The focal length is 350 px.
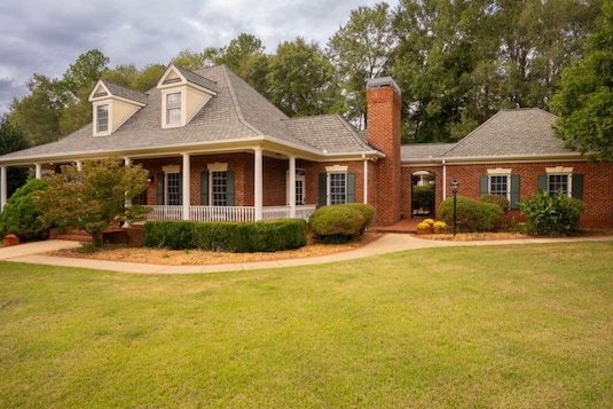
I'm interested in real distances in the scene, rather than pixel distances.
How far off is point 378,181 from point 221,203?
23.6ft

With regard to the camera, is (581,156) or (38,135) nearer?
(581,156)

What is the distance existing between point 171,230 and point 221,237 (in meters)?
1.87

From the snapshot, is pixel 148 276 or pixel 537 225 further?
pixel 537 225

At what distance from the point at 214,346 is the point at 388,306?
8.66 feet

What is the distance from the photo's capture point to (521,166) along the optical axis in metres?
16.2

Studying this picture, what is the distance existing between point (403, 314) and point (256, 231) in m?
6.23

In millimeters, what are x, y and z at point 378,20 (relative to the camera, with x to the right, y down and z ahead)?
(6657, -17044, 32524)

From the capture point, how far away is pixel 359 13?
108ft

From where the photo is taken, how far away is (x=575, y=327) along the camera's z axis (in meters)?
4.53

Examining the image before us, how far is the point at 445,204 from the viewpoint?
46.3ft

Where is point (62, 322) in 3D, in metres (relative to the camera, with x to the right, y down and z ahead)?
(-3.31, 1.60, 4.79)

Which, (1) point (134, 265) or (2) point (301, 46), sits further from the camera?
(2) point (301, 46)

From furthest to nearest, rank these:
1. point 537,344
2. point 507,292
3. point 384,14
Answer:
1. point 384,14
2. point 507,292
3. point 537,344

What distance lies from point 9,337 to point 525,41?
35464mm

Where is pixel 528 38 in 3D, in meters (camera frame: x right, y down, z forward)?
(17.65, -13.20, 28.09)

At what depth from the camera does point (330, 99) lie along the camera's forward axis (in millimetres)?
33890

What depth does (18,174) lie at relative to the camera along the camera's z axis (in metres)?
19.5

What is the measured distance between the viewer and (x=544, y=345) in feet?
13.1

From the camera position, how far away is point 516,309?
17.0ft

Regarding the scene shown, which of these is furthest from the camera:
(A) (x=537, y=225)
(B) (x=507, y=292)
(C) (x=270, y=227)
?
(A) (x=537, y=225)

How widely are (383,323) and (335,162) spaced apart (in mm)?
11386

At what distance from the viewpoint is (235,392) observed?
10.2 feet
